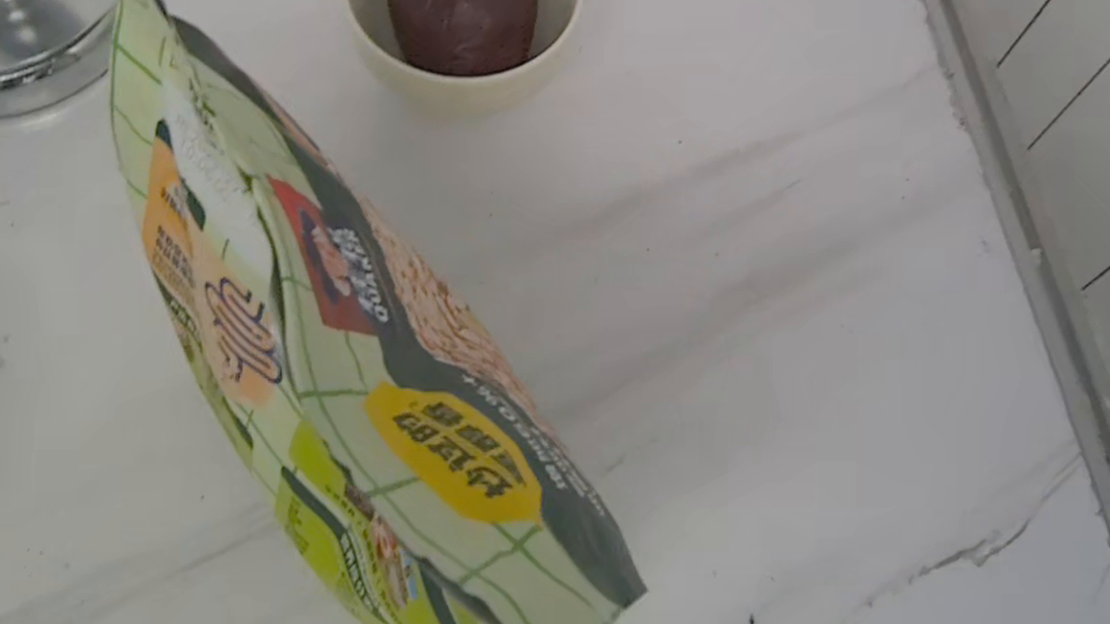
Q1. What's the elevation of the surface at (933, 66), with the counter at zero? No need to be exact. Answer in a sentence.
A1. Its height is 0cm.

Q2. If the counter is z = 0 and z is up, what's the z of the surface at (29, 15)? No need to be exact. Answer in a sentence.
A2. Its height is 2cm.

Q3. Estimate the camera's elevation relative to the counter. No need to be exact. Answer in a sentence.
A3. It's 38cm up.

